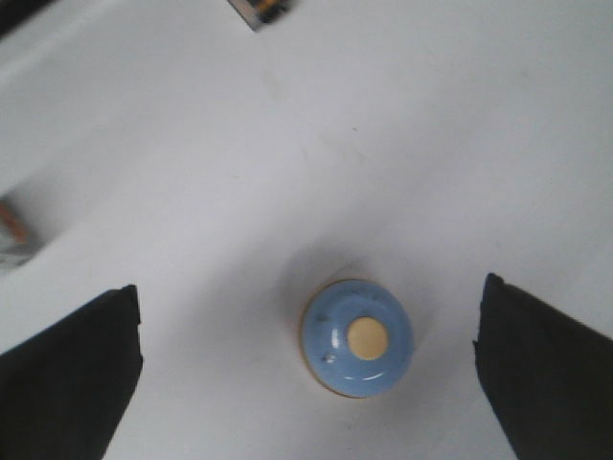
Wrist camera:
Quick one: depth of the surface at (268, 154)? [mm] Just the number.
279

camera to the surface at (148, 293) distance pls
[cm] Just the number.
25

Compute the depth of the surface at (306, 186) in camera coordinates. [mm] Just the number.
277

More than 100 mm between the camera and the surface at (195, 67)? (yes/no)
Yes.

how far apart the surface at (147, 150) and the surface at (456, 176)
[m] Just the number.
0.19

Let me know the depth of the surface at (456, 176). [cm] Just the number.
29

